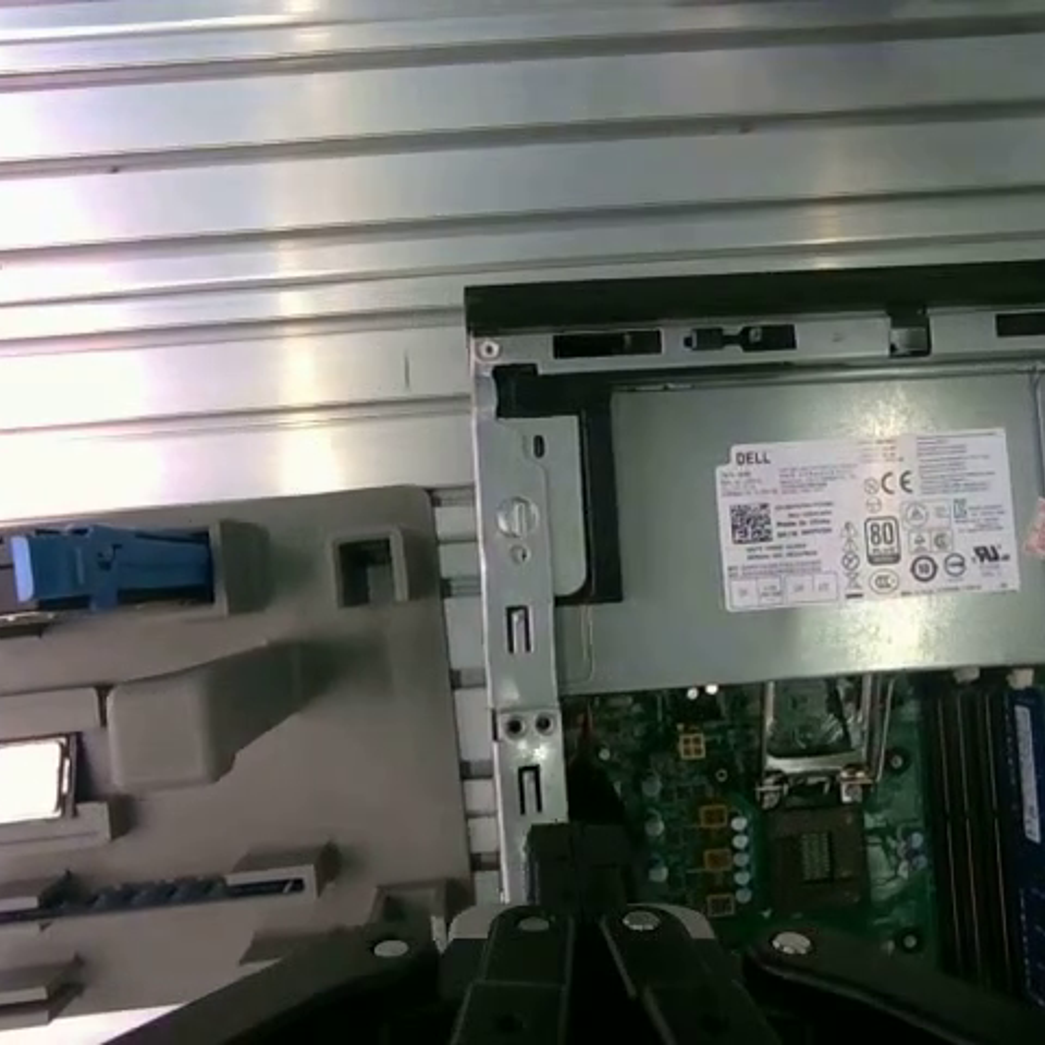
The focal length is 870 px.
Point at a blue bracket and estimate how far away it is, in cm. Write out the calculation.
Location: (99, 567)
Edge pixels: (109, 528), (115, 607)
Span in the image = √((115 − 109)² + (607 − 528)²) = 79 px
Physical span ≈ 2.4 cm
Depth = focal length × physical span ÷ span in the image = 870 × 2.4 ÷ 79 = 26.4 cm
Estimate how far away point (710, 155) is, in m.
0.391
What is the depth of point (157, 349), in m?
0.381
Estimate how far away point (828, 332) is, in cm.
21.5
